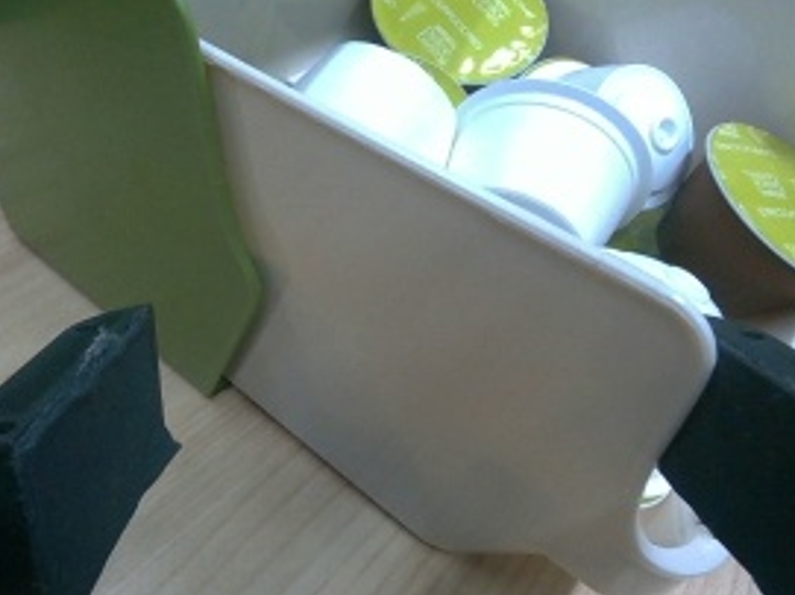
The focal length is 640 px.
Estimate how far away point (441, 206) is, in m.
0.083
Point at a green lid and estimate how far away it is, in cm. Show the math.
Pixel: (464, 21)
Opposite edges: (379, 29), (547, 29)
Apparent span = 547 − 379 = 168 px
True span ≈ 5.1 cm
Distance from the camera = focal length × true span / apparent span = 640 × 5.1 / 168 = 19.4 cm
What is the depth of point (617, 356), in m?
0.078
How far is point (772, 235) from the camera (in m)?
0.143
